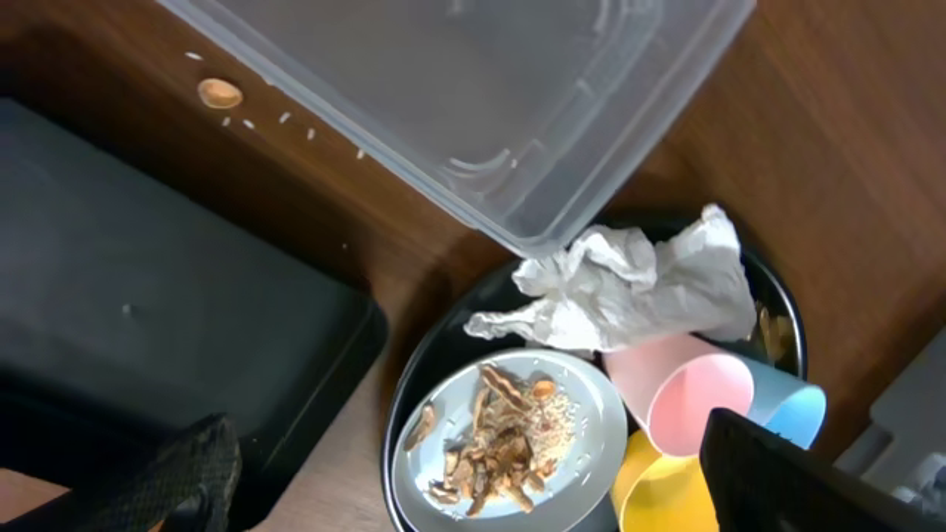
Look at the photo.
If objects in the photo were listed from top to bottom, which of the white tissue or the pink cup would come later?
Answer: the pink cup
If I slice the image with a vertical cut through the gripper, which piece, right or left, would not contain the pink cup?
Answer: left
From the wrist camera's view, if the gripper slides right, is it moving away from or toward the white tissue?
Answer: toward
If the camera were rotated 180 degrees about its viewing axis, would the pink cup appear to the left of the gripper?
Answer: yes
